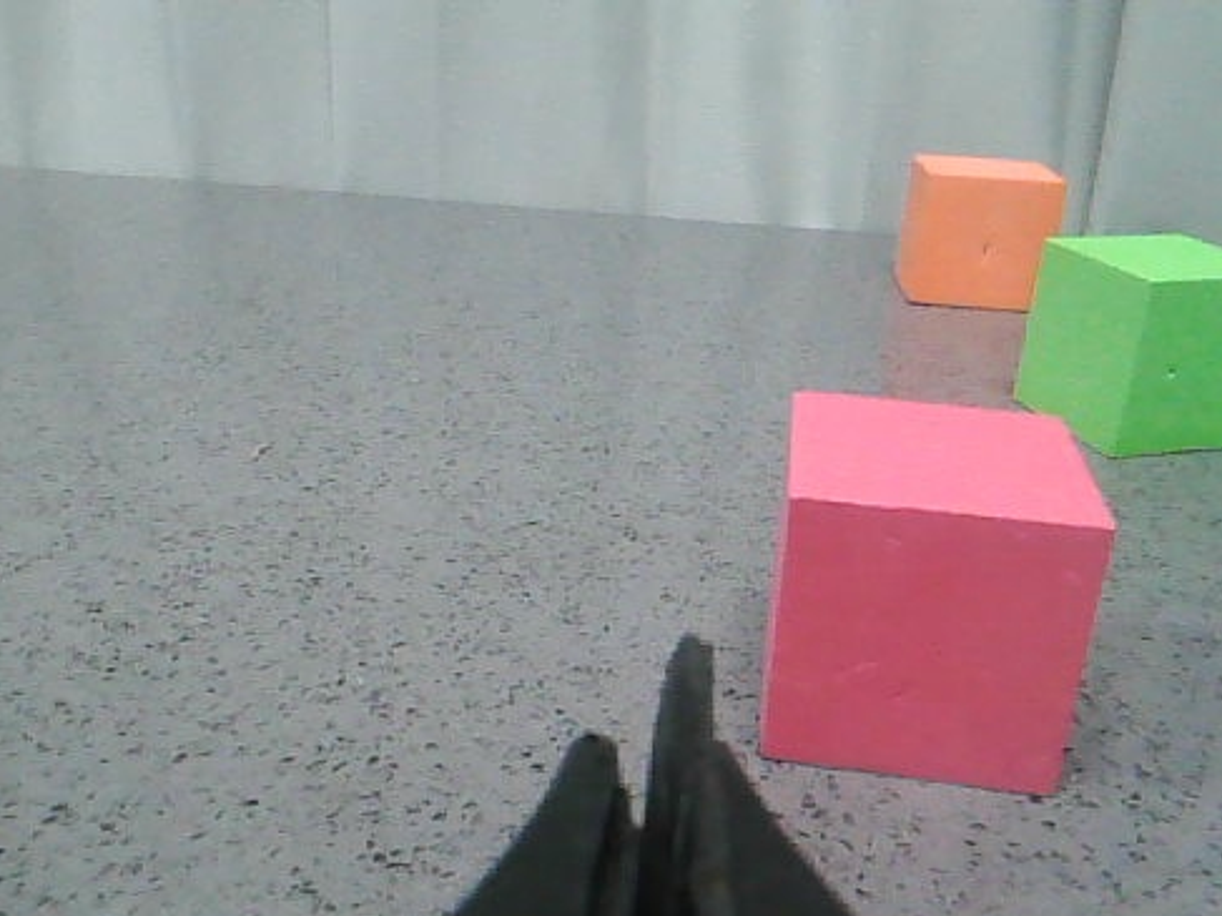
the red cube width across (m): 0.060
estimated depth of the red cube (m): 0.234
